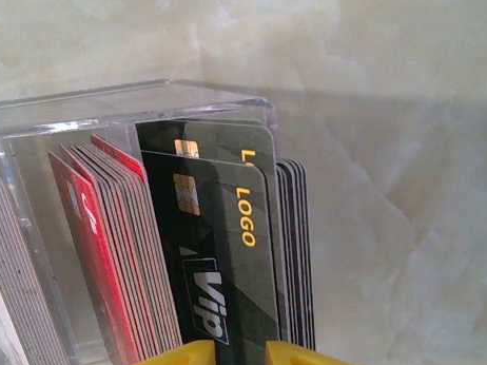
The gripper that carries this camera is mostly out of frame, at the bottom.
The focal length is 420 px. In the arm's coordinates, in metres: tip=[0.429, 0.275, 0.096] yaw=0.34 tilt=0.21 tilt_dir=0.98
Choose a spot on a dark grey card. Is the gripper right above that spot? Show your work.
Dark grey card: at (219, 248)
Where the gripper would land: (230, 318)
Gap right in the picture ≈ -0.002 m
Gap up in the picture ≈ 0.020 m
Picture right, in the arm's axes = (cos(yaw), sin(yaw)) = (cos(0.34), sin(0.34)) = (0.943, 0.333)
Picture up, in the arm's axes = (-sin(yaw), cos(yaw)) = (-0.333, 0.943)
Move = gap right × picture right + gap up × picture up = -0.002 × (0.943, 0.333) + 0.020 × (-0.333, 0.943) = (-0.009, 0.018) m
Target = tip + move = (0.429, 0.275) + (-0.009, 0.018) = (0.420, 0.293) m
Distance to move = √((-0.009)² + 0.018²) = 0.02012 m
Lined up (within 0.02 m)? 0.02012 ≥ 0.02, so no
